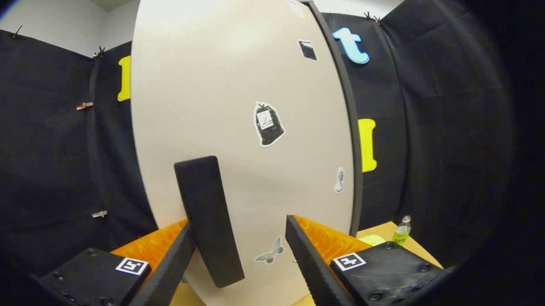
Depth estimate for the point at (151, 223), please. Answer in a sentence.
Answer:
The point at (151, 223) is at a depth of 80.2 centimetres.
Is the point at (135, 211) less than 200 centimetres away from where the picture was taken? True or false?
Answer:
true
How much distance separates the camera from the point at (98, 193)? Answer in a sentence.
Answer:
The camera depth at the point at (98, 193) is 68.4 centimetres.
How far does the point at (388, 152) lie from the point of view of this shot? Answer in a sentence.
Answer:
The point at (388, 152) sits 89.1 centimetres from the camera.
Camera-to-point at (386, 83) range? Answer in a sentence.
Answer:
The point at (386, 83) sits 83.3 centimetres from the camera.
How far into the scene is the point at (357, 46), counting from the camera? Answer in a sentence.
Answer:
The point at (357, 46) is at a depth of 80.3 centimetres.
